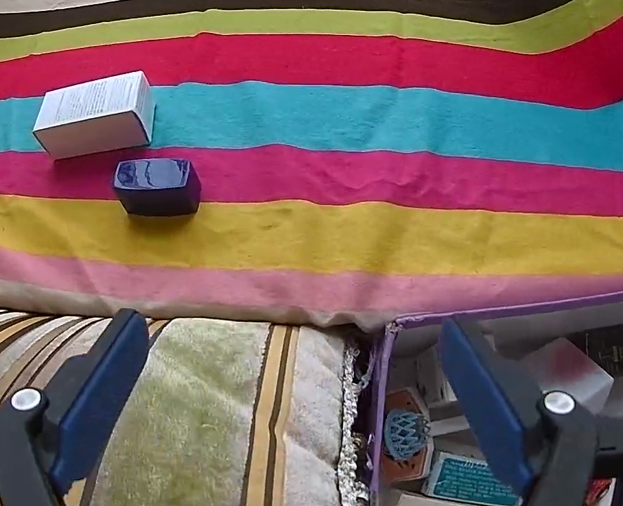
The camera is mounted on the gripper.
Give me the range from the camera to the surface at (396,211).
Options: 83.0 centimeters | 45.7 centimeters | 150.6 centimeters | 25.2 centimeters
25.2 centimeters
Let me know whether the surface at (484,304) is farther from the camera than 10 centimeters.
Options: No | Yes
Yes
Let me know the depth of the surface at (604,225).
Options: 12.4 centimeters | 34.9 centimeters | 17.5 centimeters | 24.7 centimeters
24.7 centimeters
